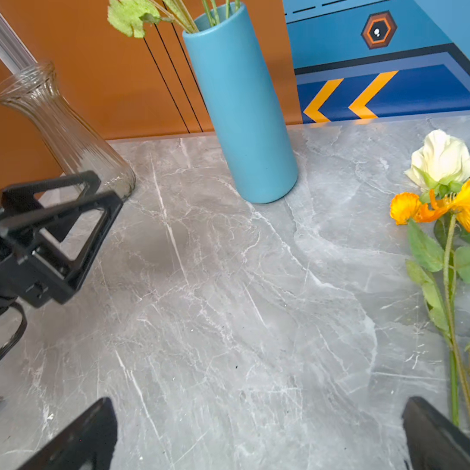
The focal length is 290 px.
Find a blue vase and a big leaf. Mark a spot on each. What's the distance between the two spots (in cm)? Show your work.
Blue vase: at (224, 50), depth ≈ 29.3 cm
Big leaf: at (425, 249), depth ≈ 27.8 cm
Difference in the image plane ≈ 27.1 cm
Depth difference = 29.3 − 27.8 = 1.5 cm
Distance = √(difference in the image plane² + depth difference²) = √(27.1² + 1.5²) = 27.1 cm
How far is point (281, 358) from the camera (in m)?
0.297
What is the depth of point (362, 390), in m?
0.260
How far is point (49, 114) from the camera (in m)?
0.431
